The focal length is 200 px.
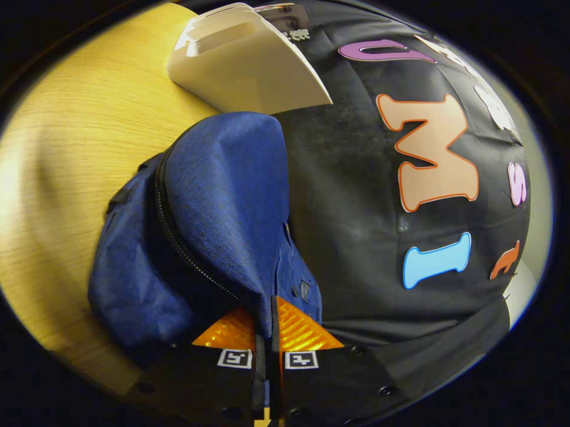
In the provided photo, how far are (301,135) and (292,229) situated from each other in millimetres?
304

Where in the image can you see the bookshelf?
(245,71)

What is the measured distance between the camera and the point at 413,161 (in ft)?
1.318

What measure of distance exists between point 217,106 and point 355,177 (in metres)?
0.380

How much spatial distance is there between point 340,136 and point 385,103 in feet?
0.612

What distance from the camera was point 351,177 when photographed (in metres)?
0.471

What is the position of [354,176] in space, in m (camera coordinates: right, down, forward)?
(0.183, -0.111, 0.468)

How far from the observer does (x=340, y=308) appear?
540 millimetres

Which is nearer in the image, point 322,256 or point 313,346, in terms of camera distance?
point 313,346

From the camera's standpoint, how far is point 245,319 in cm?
9.3

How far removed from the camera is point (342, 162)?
47.0 cm

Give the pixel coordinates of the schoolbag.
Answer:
(221, 201)

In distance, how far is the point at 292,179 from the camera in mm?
516

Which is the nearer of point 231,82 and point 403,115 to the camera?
point 231,82

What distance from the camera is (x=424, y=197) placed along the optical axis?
0.415 metres

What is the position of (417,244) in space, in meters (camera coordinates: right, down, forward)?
(0.391, 0.097, 0.453)

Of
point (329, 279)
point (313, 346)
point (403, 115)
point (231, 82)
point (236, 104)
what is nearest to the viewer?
point (313, 346)

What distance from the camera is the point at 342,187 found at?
1.583 ft

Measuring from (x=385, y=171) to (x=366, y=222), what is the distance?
6.47 inches
